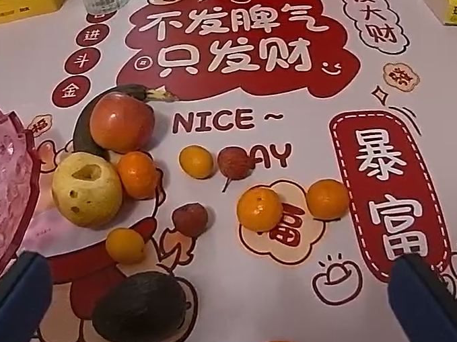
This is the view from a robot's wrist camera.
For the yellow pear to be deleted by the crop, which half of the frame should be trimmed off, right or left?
left
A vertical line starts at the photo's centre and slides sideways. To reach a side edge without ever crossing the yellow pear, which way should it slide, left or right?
right
